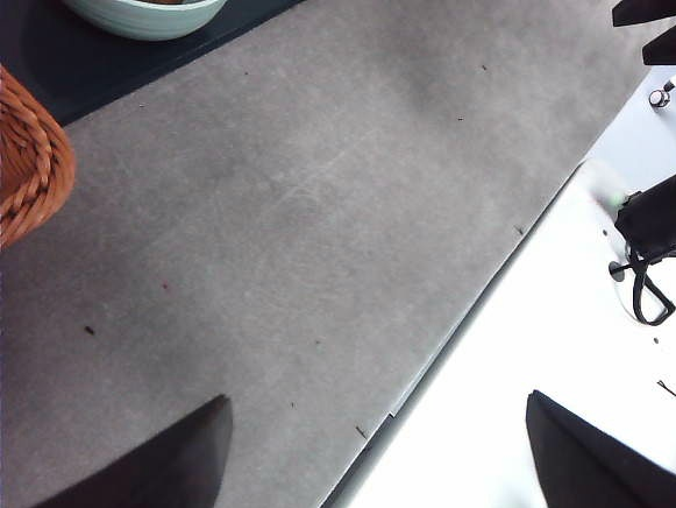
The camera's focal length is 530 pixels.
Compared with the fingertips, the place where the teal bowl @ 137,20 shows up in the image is higher.
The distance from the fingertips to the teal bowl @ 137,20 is 275 millimetres.
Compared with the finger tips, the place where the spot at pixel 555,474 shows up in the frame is lower.
